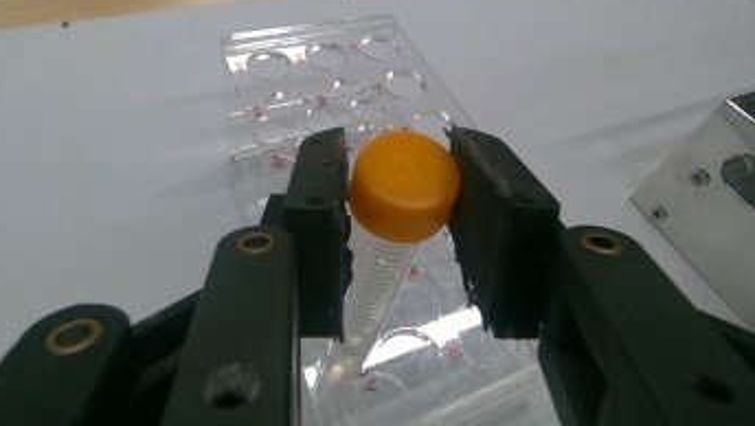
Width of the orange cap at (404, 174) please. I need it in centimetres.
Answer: Approx. 1.8 cm.
